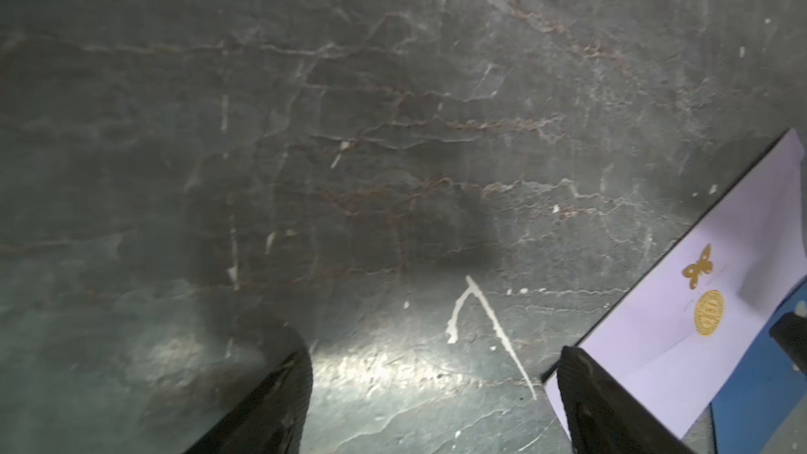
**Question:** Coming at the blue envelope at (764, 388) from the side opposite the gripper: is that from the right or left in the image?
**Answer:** right

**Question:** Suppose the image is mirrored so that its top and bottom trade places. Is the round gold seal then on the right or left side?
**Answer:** right

